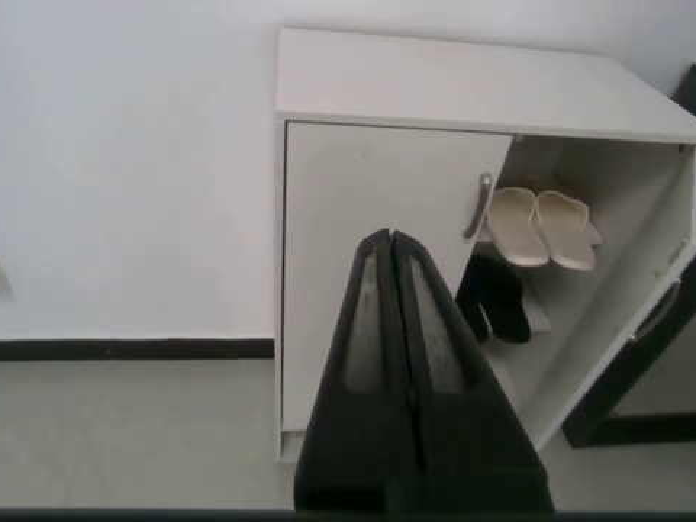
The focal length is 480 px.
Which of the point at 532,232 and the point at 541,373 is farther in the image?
the point at 541,373

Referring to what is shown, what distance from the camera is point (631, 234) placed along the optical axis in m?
0.614

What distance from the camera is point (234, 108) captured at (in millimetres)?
702

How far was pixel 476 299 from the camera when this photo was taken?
2.712ft

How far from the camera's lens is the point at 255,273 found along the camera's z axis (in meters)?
0.924

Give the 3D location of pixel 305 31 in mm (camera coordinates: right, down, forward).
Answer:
(-57, -304, 632)

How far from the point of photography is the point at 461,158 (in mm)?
479

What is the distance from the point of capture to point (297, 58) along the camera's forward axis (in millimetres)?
535

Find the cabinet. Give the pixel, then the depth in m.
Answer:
(471, 80), 0.537 m

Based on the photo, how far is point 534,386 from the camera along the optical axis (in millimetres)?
859

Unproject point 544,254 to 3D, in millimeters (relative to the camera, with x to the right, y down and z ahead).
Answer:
(250, -8, 603)

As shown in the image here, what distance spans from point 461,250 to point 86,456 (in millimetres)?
810

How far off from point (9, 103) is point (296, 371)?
0.553 meters

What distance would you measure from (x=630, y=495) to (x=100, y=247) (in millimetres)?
1136

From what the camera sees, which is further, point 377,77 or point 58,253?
point 58,253

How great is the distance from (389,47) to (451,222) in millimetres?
245

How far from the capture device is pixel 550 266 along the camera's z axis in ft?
2.665

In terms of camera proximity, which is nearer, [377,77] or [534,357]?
[377,77]
